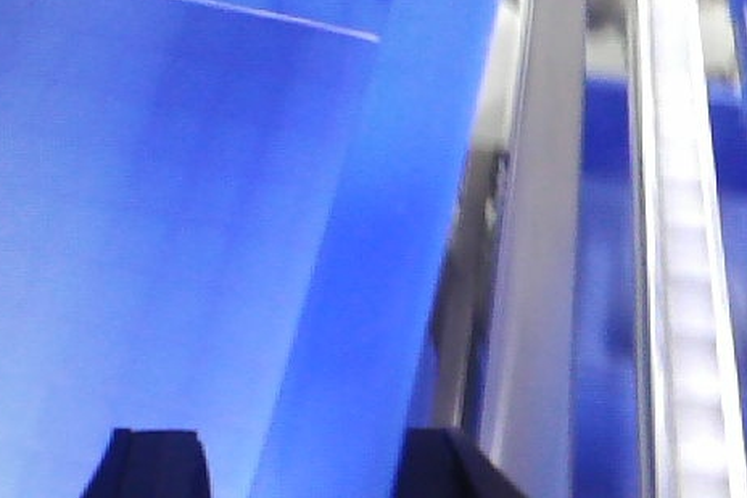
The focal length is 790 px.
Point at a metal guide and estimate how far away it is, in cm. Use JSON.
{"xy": [540, 228], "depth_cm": 38.9}
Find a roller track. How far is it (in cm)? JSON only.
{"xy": [688, 308], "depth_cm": 41.0}
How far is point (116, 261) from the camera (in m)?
0.265
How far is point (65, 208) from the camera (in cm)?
26.9
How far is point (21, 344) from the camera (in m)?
0.253
